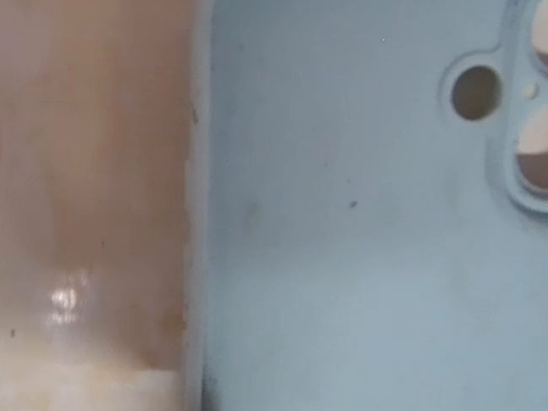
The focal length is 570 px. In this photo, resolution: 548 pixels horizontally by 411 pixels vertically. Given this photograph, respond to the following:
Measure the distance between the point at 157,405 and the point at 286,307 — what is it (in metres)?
0.040

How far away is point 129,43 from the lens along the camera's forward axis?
0.274 feet

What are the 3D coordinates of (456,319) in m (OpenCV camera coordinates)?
(0.029, 0.017, 0.101)

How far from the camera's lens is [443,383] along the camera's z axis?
0.105m

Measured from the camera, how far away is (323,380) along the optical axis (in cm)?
10.0

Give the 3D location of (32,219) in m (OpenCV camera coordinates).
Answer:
(-0.042, 0.002, 0.094)

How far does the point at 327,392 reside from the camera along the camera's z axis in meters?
0.101

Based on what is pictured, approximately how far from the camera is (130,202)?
0.095 meters

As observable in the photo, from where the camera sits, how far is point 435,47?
0.275ft

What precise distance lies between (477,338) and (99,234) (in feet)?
0.214

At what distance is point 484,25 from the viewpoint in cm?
8.4

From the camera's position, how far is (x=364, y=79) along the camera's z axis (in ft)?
0.273

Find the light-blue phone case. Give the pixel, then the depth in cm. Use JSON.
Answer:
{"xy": [417, 275], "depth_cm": 9.7}

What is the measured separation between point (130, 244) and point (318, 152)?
0.121 ft

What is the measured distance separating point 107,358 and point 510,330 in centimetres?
7.1
